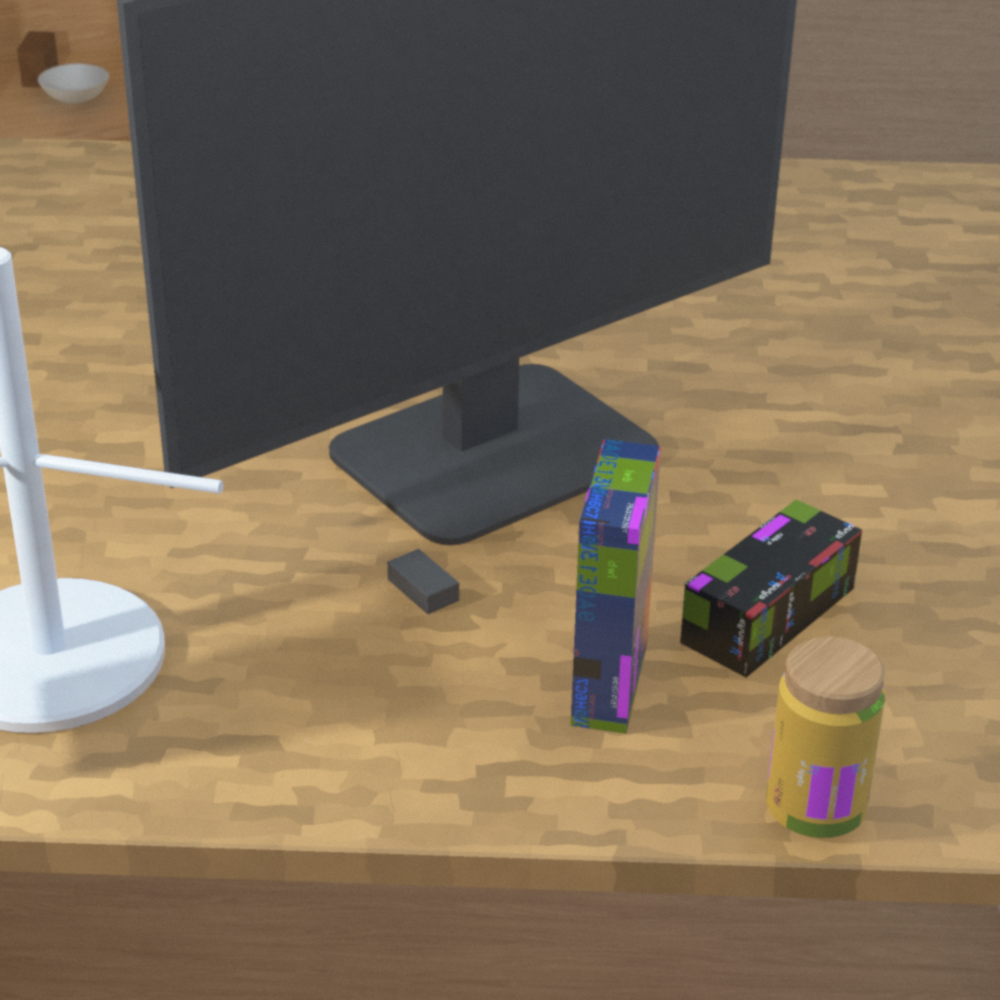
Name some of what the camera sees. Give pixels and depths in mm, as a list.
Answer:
- jar (825, 737): 1165 mm

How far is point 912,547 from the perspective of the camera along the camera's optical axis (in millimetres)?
1467

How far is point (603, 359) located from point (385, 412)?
200mm

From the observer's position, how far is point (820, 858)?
1204mm

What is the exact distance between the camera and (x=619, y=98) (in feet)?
4.779

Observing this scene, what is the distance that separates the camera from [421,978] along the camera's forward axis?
80.48 inches

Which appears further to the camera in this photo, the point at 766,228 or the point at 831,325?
the point at 831,325

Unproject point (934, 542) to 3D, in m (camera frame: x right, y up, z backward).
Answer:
(0.321, -0.031, -1.473)

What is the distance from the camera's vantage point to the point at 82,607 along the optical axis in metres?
1.373

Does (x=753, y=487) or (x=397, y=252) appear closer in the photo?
(x=397, y=252)

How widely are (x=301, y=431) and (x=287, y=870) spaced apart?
1.124 ft

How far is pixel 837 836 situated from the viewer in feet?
3.973

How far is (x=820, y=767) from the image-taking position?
1178 millimetres

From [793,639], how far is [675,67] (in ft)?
1.424

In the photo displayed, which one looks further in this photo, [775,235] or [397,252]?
[775,235]

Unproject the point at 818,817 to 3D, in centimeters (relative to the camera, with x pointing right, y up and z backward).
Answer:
(19.2, -19.1, -120.1)

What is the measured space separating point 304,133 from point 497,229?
19.7 cm

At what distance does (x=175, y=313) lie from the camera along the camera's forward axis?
130.4 cm
